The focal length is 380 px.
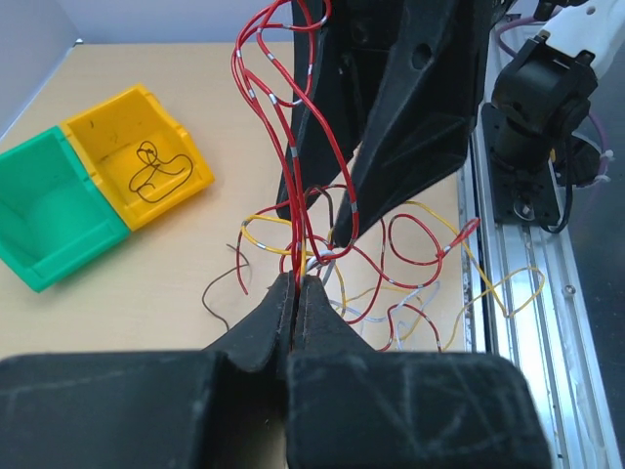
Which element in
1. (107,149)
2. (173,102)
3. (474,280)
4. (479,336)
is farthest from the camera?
(173,102)

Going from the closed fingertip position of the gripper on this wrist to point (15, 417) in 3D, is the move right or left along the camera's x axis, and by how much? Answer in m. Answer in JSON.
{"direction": "left", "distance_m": 0.019}

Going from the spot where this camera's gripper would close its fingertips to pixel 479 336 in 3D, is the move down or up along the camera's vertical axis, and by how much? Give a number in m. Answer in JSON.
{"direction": "down", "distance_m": 0.080}

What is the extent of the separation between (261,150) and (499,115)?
32.6 centimetres

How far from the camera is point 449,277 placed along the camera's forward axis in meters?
0.41

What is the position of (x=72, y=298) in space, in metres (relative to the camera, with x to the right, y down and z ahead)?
(-0.286, 0.069, 0.446)

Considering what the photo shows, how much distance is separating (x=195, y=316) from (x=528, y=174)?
1.389 ft

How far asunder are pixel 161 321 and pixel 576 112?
1.564ft

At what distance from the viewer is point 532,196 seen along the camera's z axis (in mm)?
444

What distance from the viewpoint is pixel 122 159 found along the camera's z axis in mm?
551

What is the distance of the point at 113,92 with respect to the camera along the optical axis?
0.65m

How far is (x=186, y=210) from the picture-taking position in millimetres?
497

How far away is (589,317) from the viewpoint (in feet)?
1.24

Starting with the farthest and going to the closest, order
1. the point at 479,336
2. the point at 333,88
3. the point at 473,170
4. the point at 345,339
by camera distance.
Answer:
the point at 473,170
the point at 479,336
the point at 333,88
the point at 345,339

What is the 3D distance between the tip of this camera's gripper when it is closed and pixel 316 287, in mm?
25

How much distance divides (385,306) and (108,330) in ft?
1.00

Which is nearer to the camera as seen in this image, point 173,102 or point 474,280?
point 474,280

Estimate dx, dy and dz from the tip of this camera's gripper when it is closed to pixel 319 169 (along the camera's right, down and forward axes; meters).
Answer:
(0.008, -0.050, 0.034)

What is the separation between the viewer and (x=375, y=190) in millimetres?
160

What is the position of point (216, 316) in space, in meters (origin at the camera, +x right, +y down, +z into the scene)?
(-0.108, 0.083, 0.417)

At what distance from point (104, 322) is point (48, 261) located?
0.305 ft

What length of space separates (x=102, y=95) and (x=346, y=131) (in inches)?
24.64

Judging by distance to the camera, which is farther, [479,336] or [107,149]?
[107,149]

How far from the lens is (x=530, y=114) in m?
0.38

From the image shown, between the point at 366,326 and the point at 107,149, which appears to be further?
the point at 107,149

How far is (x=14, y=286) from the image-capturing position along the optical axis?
0.46 meters

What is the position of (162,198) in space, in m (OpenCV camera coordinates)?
(-0.186, -0.050, 0.465)
